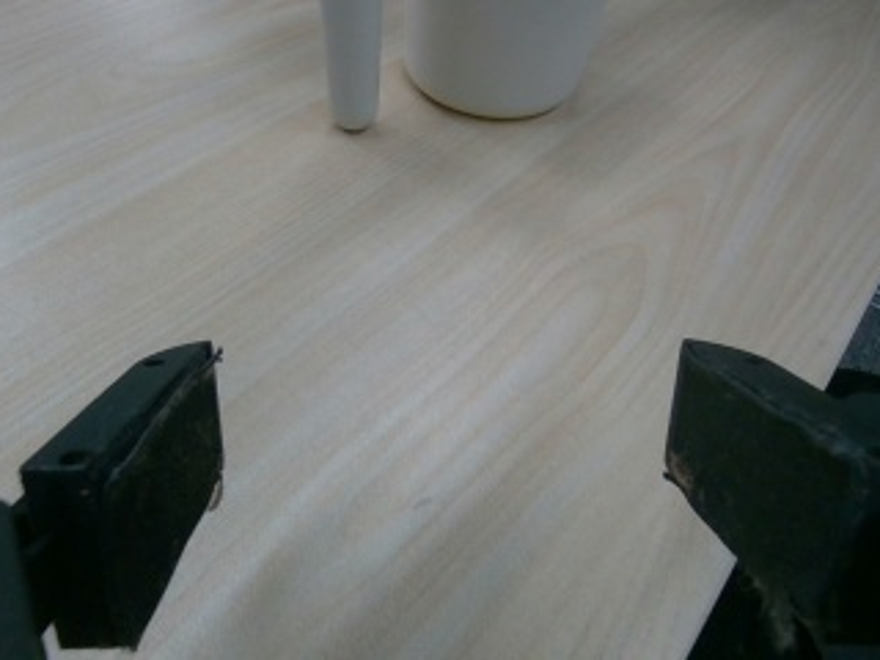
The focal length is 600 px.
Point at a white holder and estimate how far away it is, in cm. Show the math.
Location: (350, 64)
Endpoints: (328, 66), (378, 66)
Size in the image = 378 - 328 = 50 px
Physical size ≈ 1.6 cm
Depth = focal length * physical size / size in the image = 600 * 1.6 / 50 = 19.2 cm
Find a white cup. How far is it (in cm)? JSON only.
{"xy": [504, 50], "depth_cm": 20.0}
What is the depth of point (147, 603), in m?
0.07
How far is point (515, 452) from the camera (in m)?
0.14
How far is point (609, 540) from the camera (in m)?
0.13
